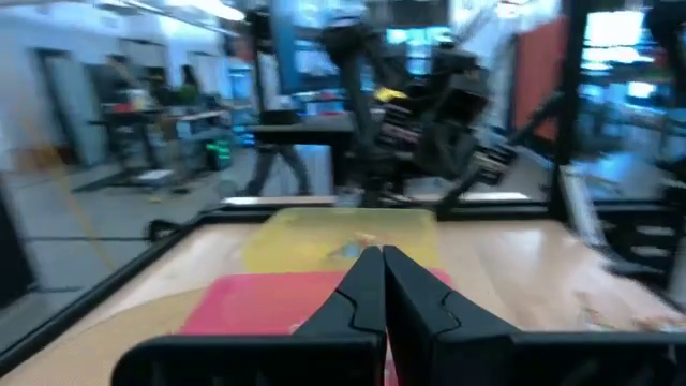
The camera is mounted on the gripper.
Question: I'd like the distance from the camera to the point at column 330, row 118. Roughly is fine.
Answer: 130 cm

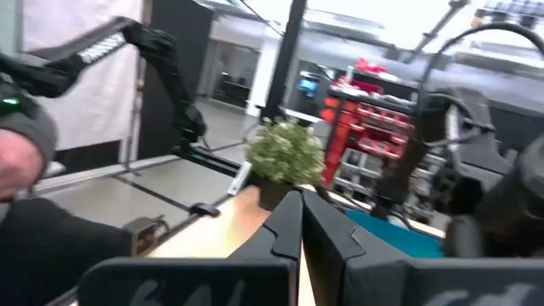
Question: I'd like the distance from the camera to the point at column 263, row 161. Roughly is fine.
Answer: 58 cm

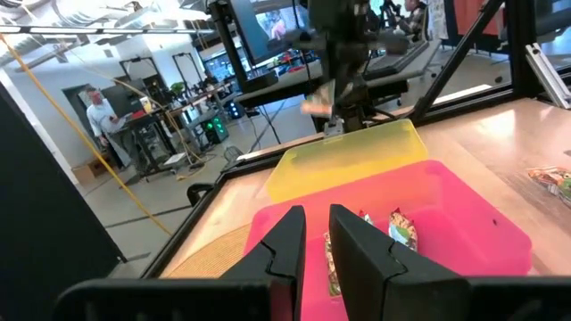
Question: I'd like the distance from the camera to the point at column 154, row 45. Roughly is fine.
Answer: 494 cm

